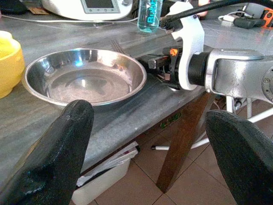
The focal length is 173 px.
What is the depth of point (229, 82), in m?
0.214
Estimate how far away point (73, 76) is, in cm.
26.7
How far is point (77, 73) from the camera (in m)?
0.273
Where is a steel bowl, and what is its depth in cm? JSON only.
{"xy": [85, 78], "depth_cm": 26.8}
